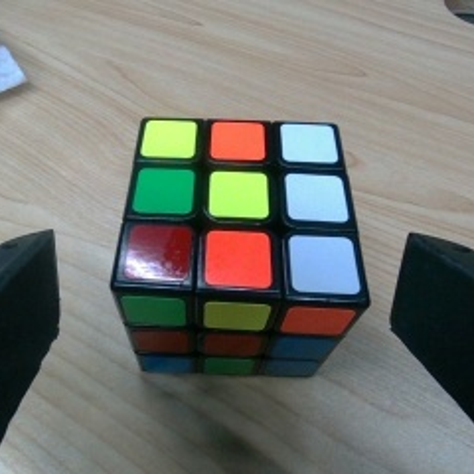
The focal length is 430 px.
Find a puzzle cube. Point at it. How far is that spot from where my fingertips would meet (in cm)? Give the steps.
Where the fingertips would meet: pixel (217, 261), depth ≈ 11.2 cm
Puzzle cube: pixel (239, 245), depth ≈ 9.8 cm
Ahead = object depth - fingertip depth = 9.8 - 11.2 = -1.4 cm
Right of the fingertips ≈ 0.4 cm
Down from the fingertips ≈ -0.4 cm
Straight-line distance = √(ahead² + right² + down²) = √((-1.4)² + 0.4² + (-0.4)²) = 1.5 cm
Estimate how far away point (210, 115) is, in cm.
20.6
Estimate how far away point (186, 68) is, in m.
0.228
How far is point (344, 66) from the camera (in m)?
0.227
